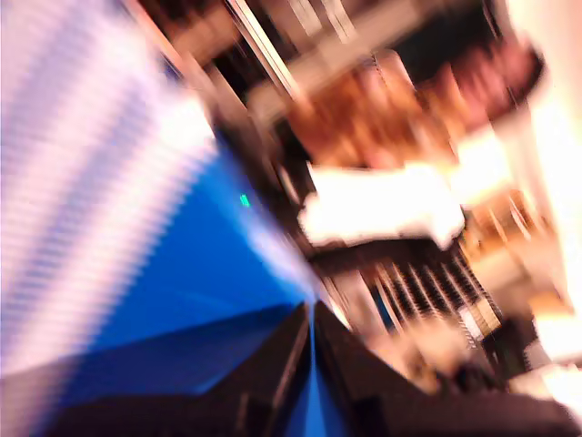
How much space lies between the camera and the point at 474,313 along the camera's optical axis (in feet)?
8.367

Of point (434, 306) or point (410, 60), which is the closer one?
point (410, 60)

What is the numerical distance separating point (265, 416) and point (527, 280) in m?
2.892

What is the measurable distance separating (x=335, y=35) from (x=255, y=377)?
184.4 centimetres

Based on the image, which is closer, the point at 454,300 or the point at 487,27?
the point at 487,27

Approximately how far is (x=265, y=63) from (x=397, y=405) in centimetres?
167.4

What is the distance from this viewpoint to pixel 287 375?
8.7 centimetres

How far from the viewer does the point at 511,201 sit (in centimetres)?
236.6

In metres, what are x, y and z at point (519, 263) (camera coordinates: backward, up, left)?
(-2.571, -0.228, -1.356)

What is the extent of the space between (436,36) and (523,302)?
1727 millimetres

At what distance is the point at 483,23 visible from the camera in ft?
5.467

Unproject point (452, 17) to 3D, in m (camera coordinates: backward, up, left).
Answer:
(-1.674, 0.847, -0.610)

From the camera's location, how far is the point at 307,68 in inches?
67.85

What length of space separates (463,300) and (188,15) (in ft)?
7.118

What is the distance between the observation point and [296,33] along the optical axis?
1.683 metres

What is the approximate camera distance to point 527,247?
2.551 metres

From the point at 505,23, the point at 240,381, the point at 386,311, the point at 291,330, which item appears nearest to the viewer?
the point at 240,381

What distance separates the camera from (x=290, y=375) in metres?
0.089

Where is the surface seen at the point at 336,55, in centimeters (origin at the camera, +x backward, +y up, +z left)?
(-173.9, 72.5, -14.6)

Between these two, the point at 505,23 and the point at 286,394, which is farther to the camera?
the point at 505,23

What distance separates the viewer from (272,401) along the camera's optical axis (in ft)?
0.244

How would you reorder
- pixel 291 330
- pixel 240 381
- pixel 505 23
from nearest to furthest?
pixel 240 381
pixel 291 330
pixel 505 23
